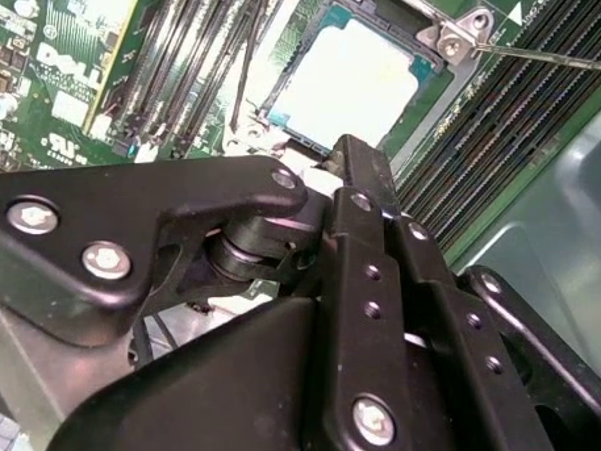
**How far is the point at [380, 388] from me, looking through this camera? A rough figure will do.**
3 in

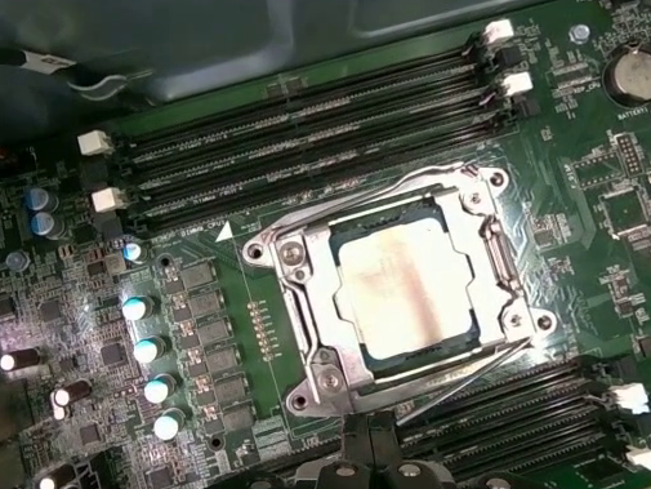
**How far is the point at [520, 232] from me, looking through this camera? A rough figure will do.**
8 in

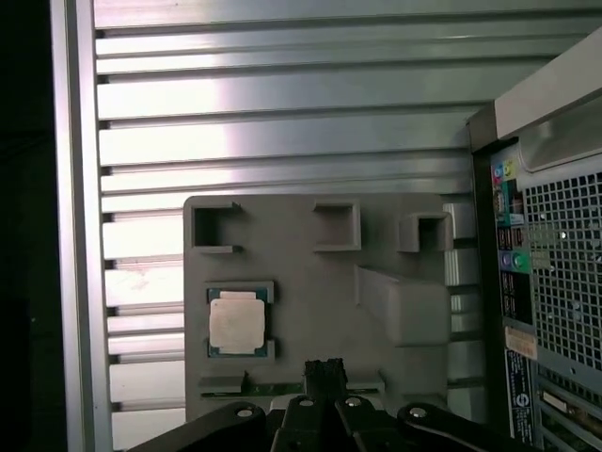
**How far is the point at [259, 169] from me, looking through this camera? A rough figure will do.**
13 in

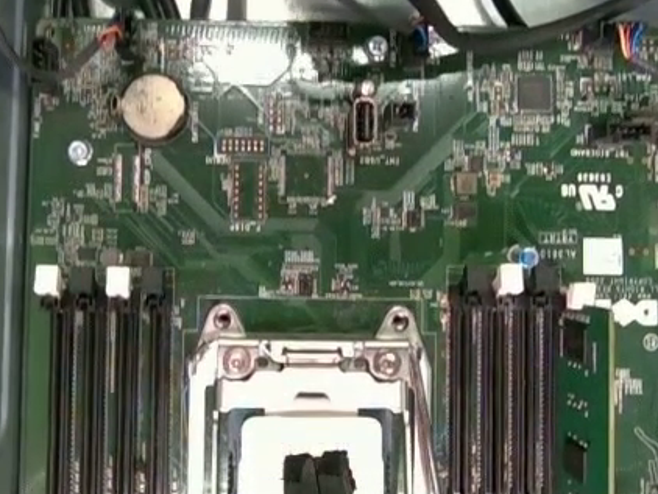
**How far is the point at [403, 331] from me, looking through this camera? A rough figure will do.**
8 in

